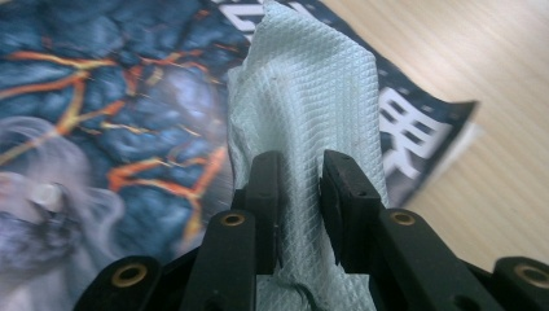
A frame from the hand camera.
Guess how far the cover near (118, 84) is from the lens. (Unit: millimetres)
In camera coordinates, the cover near (118, 84) has a depth of 121 mm.
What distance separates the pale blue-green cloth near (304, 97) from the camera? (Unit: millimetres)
Measured from the camera, the pale blue-green cloth near (304, 97) is 100 mm away.
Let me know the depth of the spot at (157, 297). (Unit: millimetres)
The scene depth at the spot at (157, 297) is 53 mm.
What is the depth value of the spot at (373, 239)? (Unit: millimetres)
In camera coordinates, the spot at (373, 239) has a depth of 69 mm.
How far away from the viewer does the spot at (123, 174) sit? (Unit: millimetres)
The spot at (123, 174) has a depth from the camera of 108 mm.
